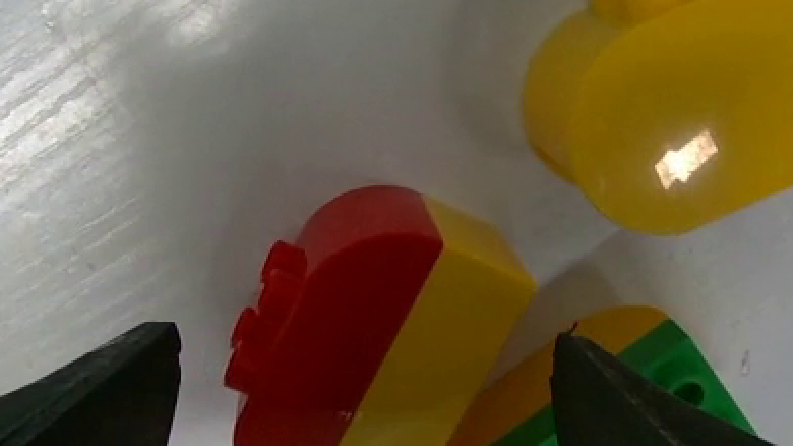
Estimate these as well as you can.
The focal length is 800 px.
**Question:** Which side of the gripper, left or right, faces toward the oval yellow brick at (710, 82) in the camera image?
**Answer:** Right.

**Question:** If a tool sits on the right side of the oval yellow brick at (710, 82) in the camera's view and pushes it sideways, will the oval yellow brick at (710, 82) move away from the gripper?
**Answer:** No.

